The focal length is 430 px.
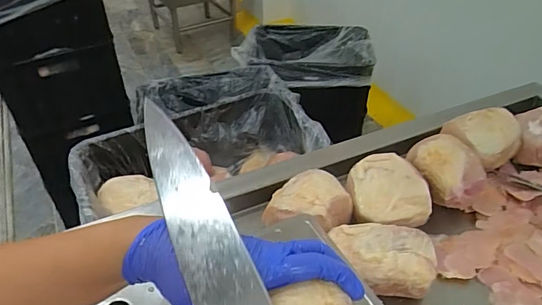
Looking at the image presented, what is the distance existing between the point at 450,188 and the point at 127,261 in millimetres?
505

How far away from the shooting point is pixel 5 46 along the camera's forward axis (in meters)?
1.202

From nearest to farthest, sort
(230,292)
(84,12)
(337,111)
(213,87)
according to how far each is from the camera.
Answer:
(230,292), (84,12), (213,87), (337,111)

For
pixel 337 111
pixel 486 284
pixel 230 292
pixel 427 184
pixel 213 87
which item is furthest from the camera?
pixel 337 111

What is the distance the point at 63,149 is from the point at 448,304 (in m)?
1.250

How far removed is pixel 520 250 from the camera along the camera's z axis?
61.2 cm

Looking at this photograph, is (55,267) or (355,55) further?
(355,55)

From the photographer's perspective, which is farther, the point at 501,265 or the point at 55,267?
the point at 501,265

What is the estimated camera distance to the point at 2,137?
211.4 cm

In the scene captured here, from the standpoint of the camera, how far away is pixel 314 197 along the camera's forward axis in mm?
599

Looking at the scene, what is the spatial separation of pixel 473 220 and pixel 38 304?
0.616 meters

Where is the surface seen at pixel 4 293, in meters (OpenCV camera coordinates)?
(-0.183, 0.096, 0.296)

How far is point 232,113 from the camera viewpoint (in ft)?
3.585

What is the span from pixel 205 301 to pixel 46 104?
1263mm

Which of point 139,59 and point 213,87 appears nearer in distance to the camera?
point 213,87

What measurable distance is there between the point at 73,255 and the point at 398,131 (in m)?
0.621

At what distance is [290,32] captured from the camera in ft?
6.383

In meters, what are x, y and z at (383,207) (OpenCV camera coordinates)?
(0.166, 0.081, 0.637)

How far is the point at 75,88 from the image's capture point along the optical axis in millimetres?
1349

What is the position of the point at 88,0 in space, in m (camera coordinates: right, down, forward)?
(-0.528, -0.440, 1.250)

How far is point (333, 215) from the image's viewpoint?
602 millimetres

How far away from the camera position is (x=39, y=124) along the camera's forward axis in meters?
1.355

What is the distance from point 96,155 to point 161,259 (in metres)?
0.759
